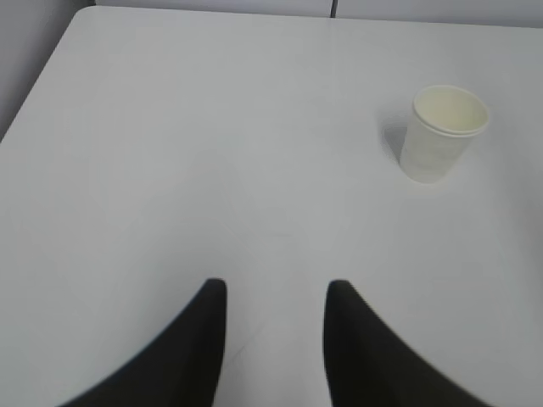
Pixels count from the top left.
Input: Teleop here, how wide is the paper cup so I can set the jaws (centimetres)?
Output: 6.3 cm
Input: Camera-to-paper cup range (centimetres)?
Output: 43.3 cm
